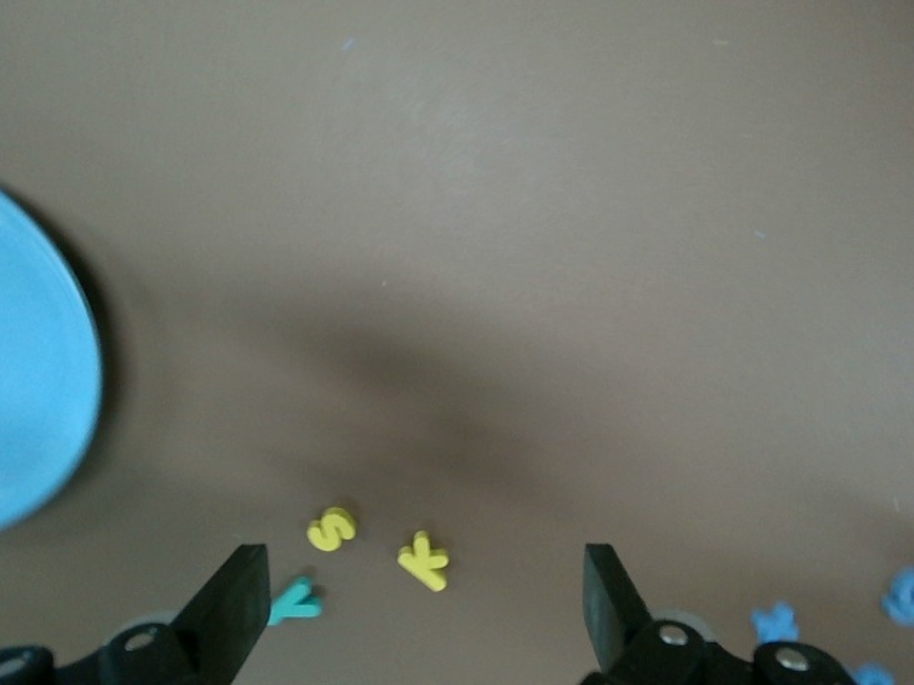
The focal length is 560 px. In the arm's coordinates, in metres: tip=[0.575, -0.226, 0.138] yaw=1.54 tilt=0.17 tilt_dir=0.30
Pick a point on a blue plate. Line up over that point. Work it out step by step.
Blue plate: pixel (49, 336)
Going straight down, the gripper lands at: (428, 396)
Gap right in the picture: about -0.193 m
Gap up in the picture: about 0.043 m
Picture right, in the arm's axes = (cos(yaw), sin(yaw)) = (cos(1.54), sin(1.54)) = (0.031, 1.000)
Picture up, in the arm's axes = (-sin(yaw), cos(yaw)) = (-1.000, 0.031)
Move = gap right * picture right + gap up * picture up = -0.193 * (0.031, 1.000) + 0.043 * (-1.000, 0.031) = (-0.049, -0.192) m
Target = tip + move = (0.575, -0.226) + (-0.049, -0.192) = (0.526, -0.418) m
Length of the move = sqrt((-0.049)^2 + (-0.192)^2) = 0.198 m
Lined up before the move (within 0.02 m)? 0.198 >= 0.02, so no
